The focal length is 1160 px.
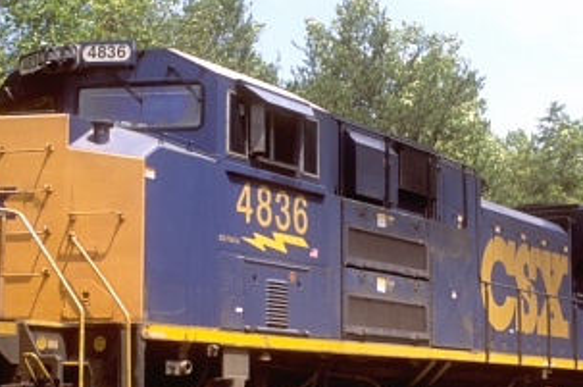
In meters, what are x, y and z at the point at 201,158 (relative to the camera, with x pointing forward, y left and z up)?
(8.92, 0.68, 0.26)

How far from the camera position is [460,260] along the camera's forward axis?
12.3 metres

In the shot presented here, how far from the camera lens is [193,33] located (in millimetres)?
28218

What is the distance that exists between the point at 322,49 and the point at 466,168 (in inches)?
888

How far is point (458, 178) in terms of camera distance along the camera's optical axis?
41.5 ft

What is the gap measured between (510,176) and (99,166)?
32.0 meters

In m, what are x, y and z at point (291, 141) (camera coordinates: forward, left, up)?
(9.83, 0.00, 0.44)

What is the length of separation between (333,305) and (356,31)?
2500cm

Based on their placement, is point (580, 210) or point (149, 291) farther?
point (580, 210)

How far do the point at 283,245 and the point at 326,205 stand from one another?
748 millimetres

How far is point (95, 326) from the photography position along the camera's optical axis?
810cm

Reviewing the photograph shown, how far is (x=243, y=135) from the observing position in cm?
937

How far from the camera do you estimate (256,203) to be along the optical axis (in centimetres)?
943

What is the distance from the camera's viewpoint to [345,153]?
10.6 metres

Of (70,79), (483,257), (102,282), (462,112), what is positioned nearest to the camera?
(102,282)

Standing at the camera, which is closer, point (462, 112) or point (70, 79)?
point (70, 79)

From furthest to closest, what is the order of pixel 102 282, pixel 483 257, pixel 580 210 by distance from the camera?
pixel 580 210 > pixel 483 257 > pixel 102 282

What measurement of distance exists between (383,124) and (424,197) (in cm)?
2105

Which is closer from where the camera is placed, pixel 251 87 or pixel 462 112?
pixel 251 87

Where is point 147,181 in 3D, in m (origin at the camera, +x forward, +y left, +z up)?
(8.45, 1.03, 0.08)

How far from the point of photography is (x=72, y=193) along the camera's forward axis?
27.9 ft

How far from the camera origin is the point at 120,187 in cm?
844

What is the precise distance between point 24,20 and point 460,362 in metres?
15.6
